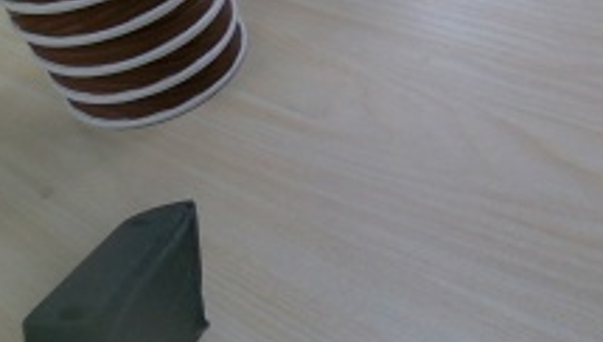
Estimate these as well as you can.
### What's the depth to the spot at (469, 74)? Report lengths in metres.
Approximately 0.238 metres.

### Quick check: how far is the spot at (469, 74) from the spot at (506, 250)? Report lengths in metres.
Approximately 0.084 metres.

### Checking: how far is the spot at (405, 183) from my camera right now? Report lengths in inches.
Approximately 8.2 inches.

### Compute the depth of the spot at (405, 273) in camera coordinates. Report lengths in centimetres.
Approximately 18.5 centimetres.

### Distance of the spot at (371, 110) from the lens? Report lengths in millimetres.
Approximately 237 millimetres.

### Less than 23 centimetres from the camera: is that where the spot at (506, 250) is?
Yes.

